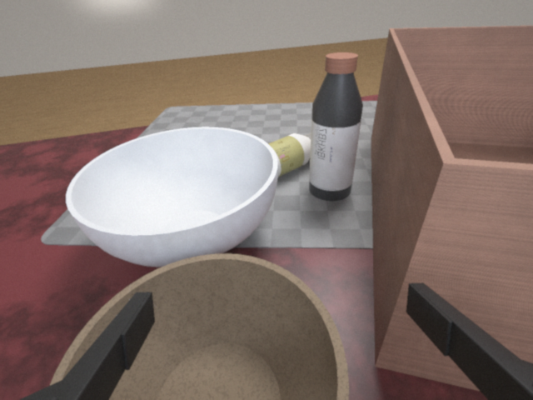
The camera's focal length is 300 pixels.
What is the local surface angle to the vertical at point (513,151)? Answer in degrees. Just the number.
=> 90
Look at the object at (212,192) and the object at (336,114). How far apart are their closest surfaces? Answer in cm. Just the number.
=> 5.4
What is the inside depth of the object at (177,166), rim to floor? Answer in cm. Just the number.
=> 7.8
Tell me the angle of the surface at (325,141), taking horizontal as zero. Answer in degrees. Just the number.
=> 90
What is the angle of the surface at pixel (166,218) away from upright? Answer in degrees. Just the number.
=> 62
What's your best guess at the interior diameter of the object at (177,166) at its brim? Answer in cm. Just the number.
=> 17.7
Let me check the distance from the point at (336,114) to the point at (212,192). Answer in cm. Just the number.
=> 16.5
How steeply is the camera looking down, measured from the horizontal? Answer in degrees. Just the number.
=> 36
